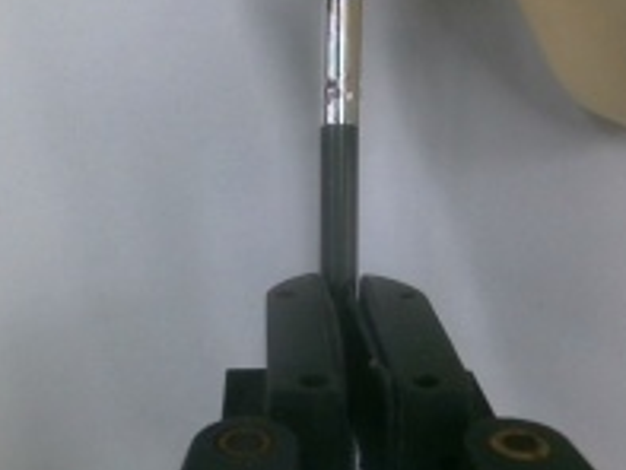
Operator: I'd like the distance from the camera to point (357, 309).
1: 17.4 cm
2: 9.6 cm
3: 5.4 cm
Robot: 2
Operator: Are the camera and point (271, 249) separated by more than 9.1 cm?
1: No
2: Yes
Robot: 2
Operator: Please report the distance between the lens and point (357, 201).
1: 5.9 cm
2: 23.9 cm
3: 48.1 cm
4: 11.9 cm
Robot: 4
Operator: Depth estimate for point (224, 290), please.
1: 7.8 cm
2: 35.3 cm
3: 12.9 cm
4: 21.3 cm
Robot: 3
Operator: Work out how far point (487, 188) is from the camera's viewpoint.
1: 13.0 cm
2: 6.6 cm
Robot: 1
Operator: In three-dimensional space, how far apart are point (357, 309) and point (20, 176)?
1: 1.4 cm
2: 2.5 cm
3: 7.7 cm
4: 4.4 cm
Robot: 3
